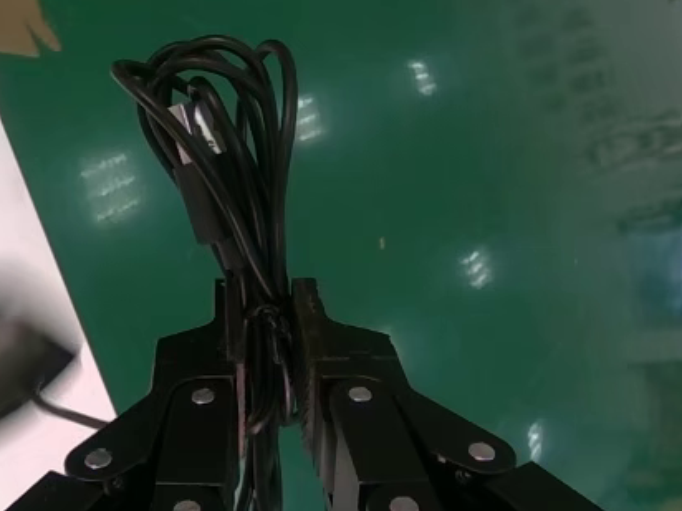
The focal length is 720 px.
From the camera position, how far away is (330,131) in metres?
0.798

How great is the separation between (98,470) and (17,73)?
0.456 meters

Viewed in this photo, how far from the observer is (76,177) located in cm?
50.3

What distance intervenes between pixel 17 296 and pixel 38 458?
0.355 feet

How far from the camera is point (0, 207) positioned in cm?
45.0

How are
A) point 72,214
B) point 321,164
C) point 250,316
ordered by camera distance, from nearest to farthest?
point 250,316
point 72,214
point 321,164

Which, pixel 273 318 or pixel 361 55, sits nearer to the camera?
pixel 273 318

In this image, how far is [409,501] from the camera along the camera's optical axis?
0.090 metres

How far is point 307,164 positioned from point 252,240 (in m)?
0.610

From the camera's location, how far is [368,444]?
102mm

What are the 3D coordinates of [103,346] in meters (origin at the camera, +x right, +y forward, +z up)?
(-0.171, 0.498, -0.065)

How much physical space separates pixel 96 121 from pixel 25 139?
66 mm

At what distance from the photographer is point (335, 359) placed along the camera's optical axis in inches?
5.00

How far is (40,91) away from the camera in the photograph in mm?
490

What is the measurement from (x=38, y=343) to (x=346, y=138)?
0.462 m

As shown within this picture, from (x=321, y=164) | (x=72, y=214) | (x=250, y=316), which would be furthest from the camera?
(x=321, y=164)

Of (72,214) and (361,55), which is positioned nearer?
(72,214)

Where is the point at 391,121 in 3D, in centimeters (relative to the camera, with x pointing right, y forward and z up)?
(5.7, 91.4, 16.3)

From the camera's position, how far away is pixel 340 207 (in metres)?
0.795

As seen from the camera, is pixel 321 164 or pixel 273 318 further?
pixel 321 164

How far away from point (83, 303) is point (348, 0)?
53.8 cm

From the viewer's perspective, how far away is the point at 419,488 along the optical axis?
9.3cm

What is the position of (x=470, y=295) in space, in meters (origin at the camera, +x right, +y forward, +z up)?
(0.174, 1.039, -0.056)
